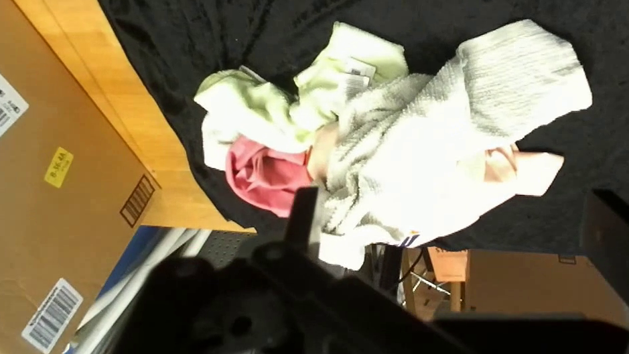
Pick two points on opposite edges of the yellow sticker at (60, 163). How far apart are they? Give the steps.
Actual span ~ 4.6 cm
Edge pixels: (51, 184), (66, 150)
Apparent span = sqrt((66 - 51)**2 + (184 - 150)**2) = 37 px
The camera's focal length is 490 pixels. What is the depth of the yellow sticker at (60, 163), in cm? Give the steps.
Depth = focal length * actual span / apparent span = 490 * 4.6 / 37 = 60.9 cm
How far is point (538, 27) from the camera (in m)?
0.485
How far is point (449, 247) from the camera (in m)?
0.776
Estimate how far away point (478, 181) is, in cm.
54.5
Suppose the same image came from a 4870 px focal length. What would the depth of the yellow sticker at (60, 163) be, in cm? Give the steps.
Depth = focal length * actual span / apparent span = 4870 * 4.6 / 37 = 605.5 cm
